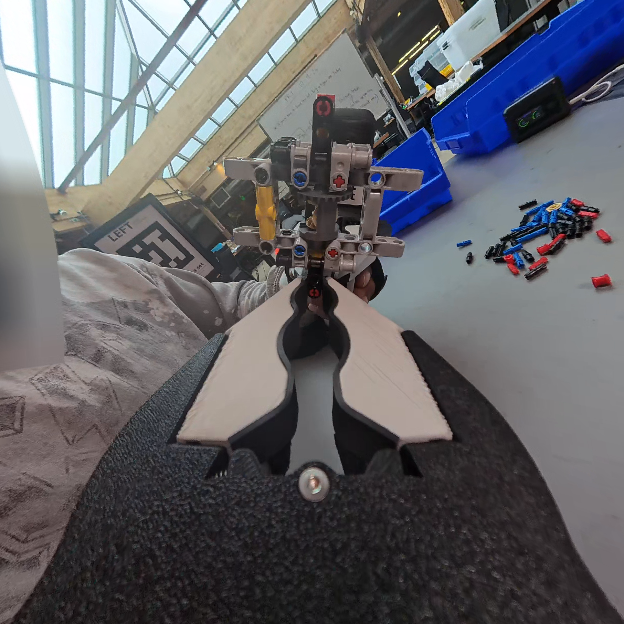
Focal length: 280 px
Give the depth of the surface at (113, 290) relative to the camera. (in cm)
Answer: Approx. 34.0 centimetres.
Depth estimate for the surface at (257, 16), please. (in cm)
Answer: Approx. 413.7 centimetres.
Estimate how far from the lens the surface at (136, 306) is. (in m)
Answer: Approx. 0.340 metres.
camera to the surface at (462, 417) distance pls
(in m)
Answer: Approx. 0.068 metres.
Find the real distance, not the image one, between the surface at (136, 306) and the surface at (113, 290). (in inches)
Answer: Approx. 1.3 inches.
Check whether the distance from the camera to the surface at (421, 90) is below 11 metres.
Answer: Yes.
